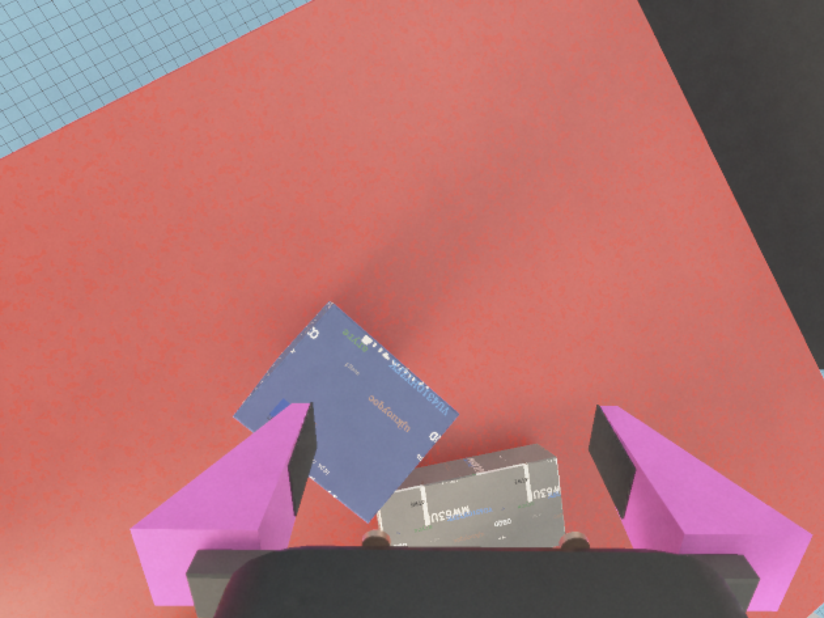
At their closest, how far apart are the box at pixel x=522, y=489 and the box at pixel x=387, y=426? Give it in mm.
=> 45 mm
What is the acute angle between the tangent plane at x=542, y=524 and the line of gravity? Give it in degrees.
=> 90 deg
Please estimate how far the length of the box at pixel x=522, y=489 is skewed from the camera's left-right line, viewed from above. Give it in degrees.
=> 8 deg
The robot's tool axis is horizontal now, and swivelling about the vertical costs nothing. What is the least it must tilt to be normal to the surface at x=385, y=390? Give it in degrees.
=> 90 deg
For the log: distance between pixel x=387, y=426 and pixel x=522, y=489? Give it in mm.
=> 180 mm
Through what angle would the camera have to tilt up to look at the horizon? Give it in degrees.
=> 80 deg
